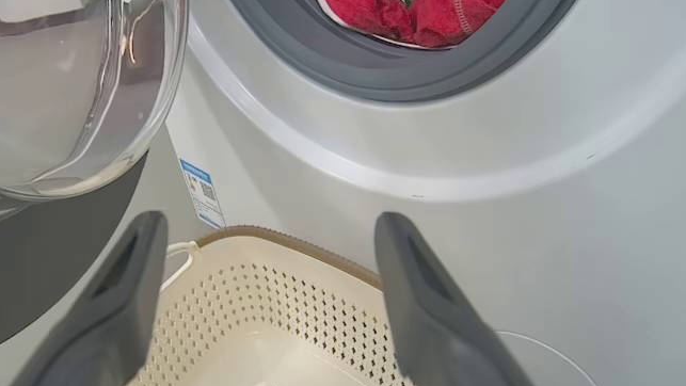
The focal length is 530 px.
1. Give me the depth of the clothes at (450, 9). (in inches) Just the number.
15.8
2. Which is the far one, the point at (571, 73) or the point at (561, 291)?
point at (561, 291)
3. Which is further into the scene, the point at (237, 111) or the point at (496, 246)?
point at (237, 111)
4. Depth reading at the point at (639, 250) (inches)? Just the number.
13.2
5. Quick one: depth of the point at (577, 53) (inches)? Just the number.
12.0
6. Kindly provide the distance between the clothes at (450, 9) and the point at (496, 246). (in inches) Just the number.
7.0
7. Guess how far the point at (449, 198) is from the lens. (in inches) Just the number.
15.8
8. distance the point at (237, 111) and the point at (561, 291)
(in inches) Just the number.
12.1
